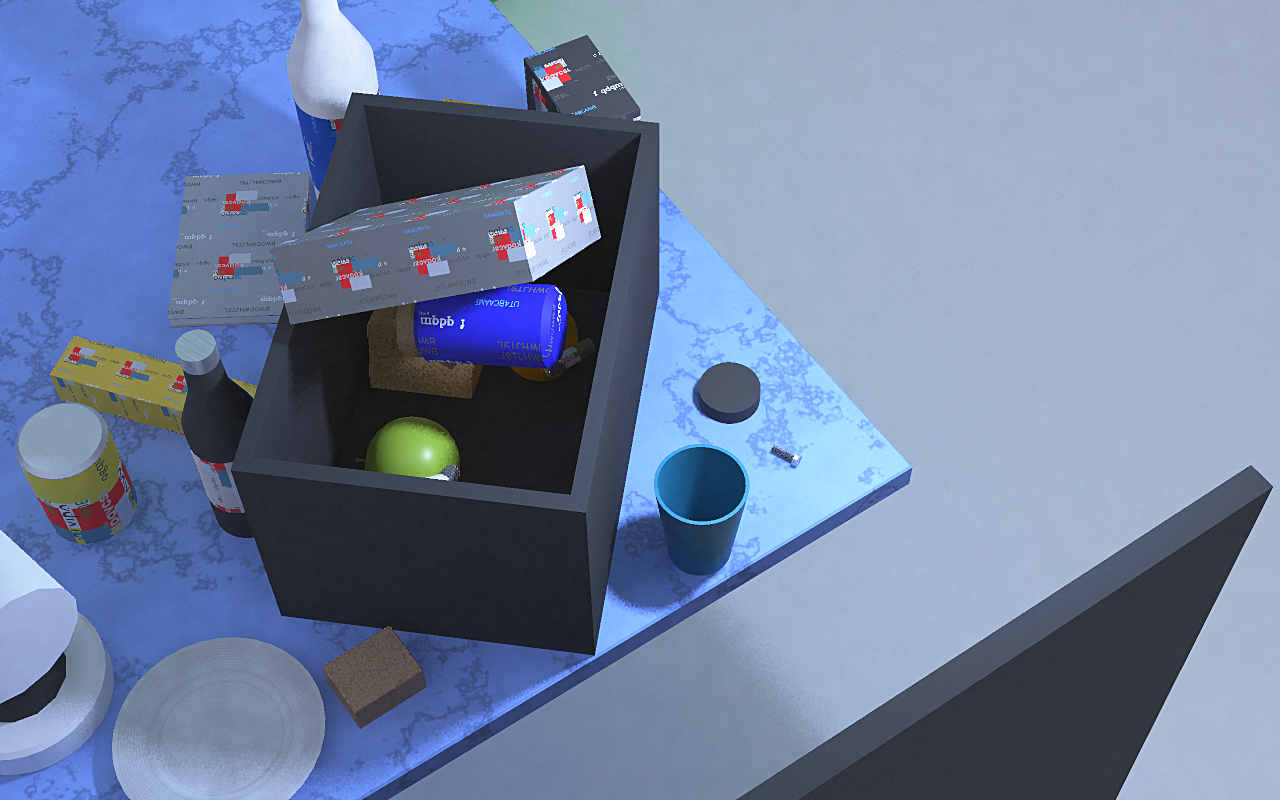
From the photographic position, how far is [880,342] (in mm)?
2675

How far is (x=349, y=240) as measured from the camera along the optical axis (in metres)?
1.36

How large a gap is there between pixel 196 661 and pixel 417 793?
2.778 feet

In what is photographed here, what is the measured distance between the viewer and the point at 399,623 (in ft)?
4.94

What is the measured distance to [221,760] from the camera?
144.9 centimetres

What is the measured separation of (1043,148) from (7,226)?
1.67m

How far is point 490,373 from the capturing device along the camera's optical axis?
1661 millimetres

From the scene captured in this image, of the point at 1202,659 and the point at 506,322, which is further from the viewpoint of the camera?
the point at 1202,659

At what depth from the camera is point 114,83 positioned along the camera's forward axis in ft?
6.15

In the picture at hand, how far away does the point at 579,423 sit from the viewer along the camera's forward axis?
1629mm

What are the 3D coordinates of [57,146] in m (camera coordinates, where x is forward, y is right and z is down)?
(1.827, -0.571, -0.248)

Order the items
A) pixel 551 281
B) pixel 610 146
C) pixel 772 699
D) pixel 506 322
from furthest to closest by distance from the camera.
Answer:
1. pixel 772 699
2. pixel 551 281
3. pixel 610 146
4. pixel 506 322

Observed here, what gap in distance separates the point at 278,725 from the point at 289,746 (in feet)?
0.08

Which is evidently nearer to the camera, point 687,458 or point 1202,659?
point 687,458

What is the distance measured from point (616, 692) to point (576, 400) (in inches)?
31.86

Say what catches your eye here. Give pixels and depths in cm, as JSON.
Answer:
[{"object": "jar", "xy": [487, 327], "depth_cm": 144.1}, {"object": "battery", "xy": [571, 357], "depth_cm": 160.2}]

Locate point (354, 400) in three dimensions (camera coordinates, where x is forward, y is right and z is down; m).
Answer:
(1.636, -0.250, 0.000)

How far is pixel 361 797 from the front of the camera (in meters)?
1.44
